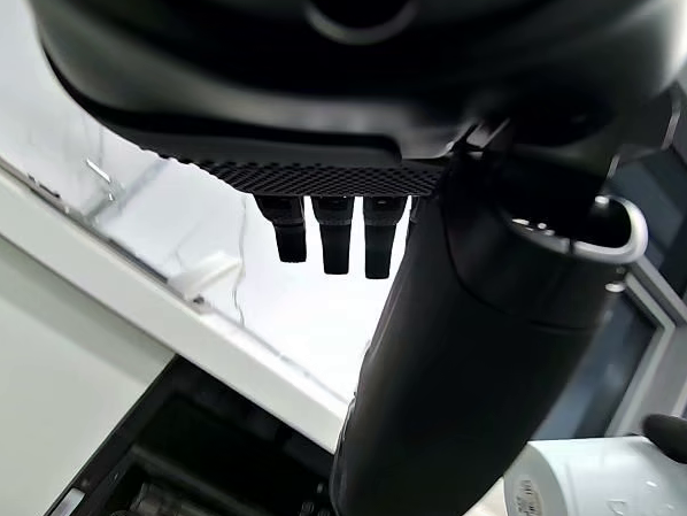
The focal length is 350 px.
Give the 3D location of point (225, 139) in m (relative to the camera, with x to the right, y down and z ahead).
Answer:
(-0.021, -0.021, 0.064)

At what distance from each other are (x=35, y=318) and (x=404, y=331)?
0.426 m

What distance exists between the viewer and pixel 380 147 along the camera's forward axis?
0.063 meters

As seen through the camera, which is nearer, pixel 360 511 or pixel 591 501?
pixel 360 511

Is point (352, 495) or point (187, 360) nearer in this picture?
point (352, 495)

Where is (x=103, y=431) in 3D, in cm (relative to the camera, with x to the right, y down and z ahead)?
(-24.4, 17.7, 36.6)

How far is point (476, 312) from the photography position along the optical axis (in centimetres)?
6.2

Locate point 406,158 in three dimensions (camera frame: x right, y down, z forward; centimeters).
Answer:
(1.2, -1.9, 6.6)

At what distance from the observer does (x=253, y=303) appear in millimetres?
903

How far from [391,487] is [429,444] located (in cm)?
2.0

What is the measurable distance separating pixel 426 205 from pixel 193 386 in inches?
15.60

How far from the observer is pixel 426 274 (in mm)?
69

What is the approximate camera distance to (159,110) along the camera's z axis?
2.32 inches

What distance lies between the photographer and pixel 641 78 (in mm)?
48

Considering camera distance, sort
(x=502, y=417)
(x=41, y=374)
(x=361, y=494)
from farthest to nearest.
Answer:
1. (x=41, y=374)
2. (x=361, y=494)
3. (x=502, y=417)

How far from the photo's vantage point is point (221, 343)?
365 millimetres

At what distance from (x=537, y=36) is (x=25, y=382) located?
1.561ft

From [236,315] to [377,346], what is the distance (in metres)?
0.856

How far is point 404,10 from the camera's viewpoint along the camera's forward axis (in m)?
0.045

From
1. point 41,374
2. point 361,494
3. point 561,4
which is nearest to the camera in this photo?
point 561,4

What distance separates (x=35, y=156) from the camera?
2.678 ft

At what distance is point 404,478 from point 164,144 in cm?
9.0

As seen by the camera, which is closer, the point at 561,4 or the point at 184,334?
the point at 561,4
